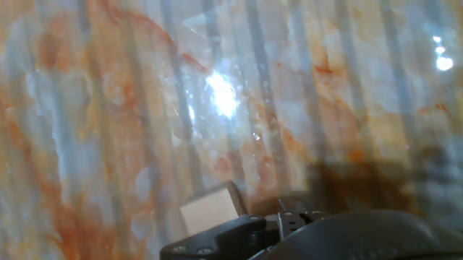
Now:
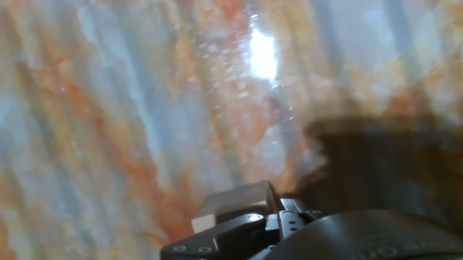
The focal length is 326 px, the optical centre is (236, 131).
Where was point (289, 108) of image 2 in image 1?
[157, 157]
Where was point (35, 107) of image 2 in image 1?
out of view
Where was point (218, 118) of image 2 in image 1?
[108, 158]
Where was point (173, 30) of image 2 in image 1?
[88, 96]
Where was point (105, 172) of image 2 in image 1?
[25, 187]
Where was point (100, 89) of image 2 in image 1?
[32, 128]
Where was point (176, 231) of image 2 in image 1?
[70, 234]
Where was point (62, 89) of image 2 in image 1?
[5, 125]
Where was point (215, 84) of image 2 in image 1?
[110, 135]
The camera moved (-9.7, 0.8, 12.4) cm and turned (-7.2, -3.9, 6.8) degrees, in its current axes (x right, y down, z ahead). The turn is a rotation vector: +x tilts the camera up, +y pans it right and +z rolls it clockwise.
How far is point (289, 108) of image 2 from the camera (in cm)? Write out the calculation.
Same point in image 1: (157, 157)
Lens distortion: small
With the camera's turn undone = (157, 157) rotated by (7.2, 3.9, -6.8) degrees = (182, 124)
Disparity in x = 182 - 289 = -107 px
Pixels from centre = 182 - 236 = -54 px
Depth = (focal length × move right - pixels from centre × move ahead) / disparity = (326 × (-9.7) - (-54) × 12.4) / (-107) = (-3162.2 - (-669.6)) / (-107) = -2492.6 / (-107) = 23.3 cm
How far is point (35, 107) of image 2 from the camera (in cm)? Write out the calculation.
Same point in image 1: out of view, so can't triangulate
Depth ≈ 25.9 cm
